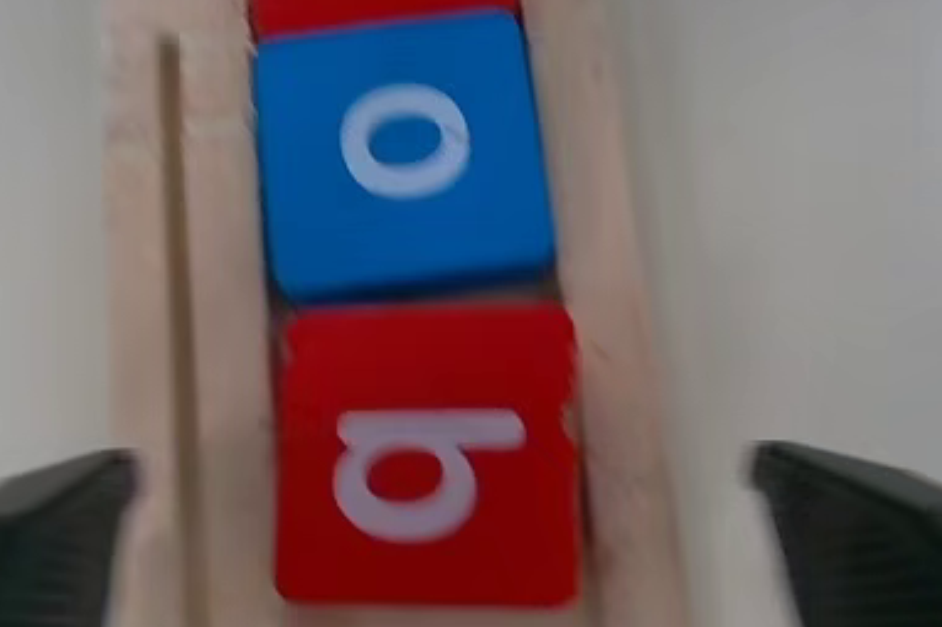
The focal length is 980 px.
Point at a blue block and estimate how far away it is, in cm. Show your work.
Location: (397, 129)
Edge pixels: (263, 176), (538, 142)
Size in the image = √((538 − 263)² + (176 − 142)²) = 277 px
Actual size ≈ 3.2 cm
Distance = focal length × actual size ÷ size in the image = 980 × 3.2 ÷ 277 = 11.3 cm
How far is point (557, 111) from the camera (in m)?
0.114
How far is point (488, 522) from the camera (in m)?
0.100
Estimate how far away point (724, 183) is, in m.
0.118
